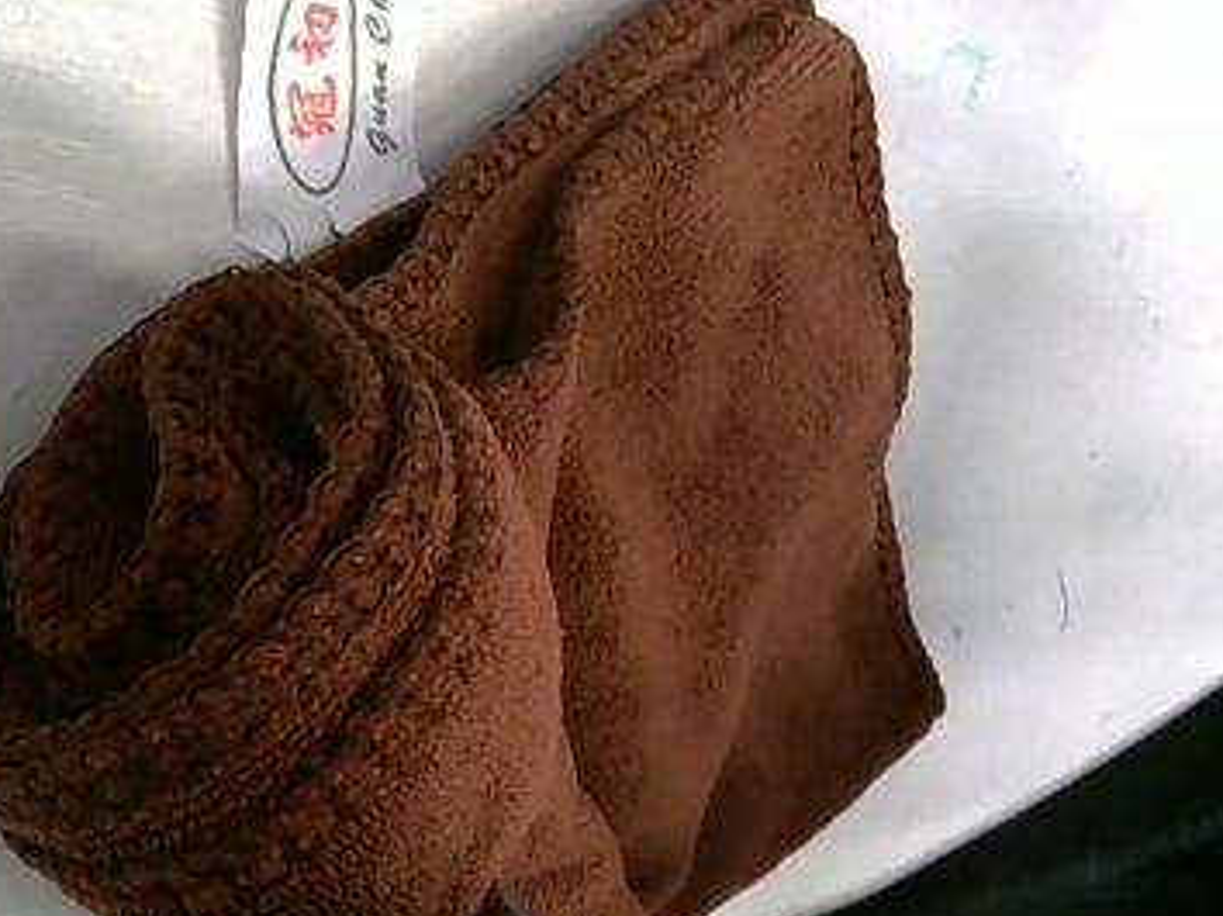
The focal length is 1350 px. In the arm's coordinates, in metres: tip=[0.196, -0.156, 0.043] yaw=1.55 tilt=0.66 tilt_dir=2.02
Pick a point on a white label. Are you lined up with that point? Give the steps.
White label: at (336, 1)
Where the gripper would land if lowered straight down: (197, 717)
Error right in the picture ≈ 0.022 m
Error up in the picture ≈ 0.082 m
Picture right, in the arm's axes = (cos(yaw), sin(yaw)) = (cos(1.55), sin(1.55)) = (0.021, 1.000)
Picture up, in the arm's axes = (-sin(yaw), cos(yaw)) = (-1.000, 0.021)
Move = error right × picture right + error up × picture up = 0.022 × (0.021, 1.000) + 0.082 × (-1.000, 0.021) = (-0.082, 0.024) m
Goal = tip + move = (0.196, -0.156) + (-0.082, 0.024) = (0.114, -0.132) m
Length of the move = √((-0.082)² + 0.024²) = 0.085 m
Lined up (within 0.02 m)? 0.085 ≥ 0.02, so no
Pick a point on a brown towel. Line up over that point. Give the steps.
Brown towel: at (450, 561)
Where the gripper would land if lowered straight down: (197, 717)
Error right in the picture ≈ 0.001 m
Error up in the picture ≈ 0.046 m
Picture right, in the arm's axes = (cos(yaw), sin(yaw)) = (cos(1.55), sin(1.55)) = (0.021, 1.000)
Picture up, in the arm's axes = (-sin(yaw), cos(yaw)) = (-1.000, 0.021)
Move = error right × picture right + error up × picture up = 0.001 × (0.021, 1.000) + 0.046 × (-1.000, 0.021) = (-0.046, 0.002) m
Goal = tip + move = (0.196, -0.156) + (-0.046, 0.002) = (0.150, -0.154) m
Length of the move = √((-0.046)² + 0.002²) = 0.046 m
Already lined up (within 0.02 m)? 0.046 ≥ 0.02, so no
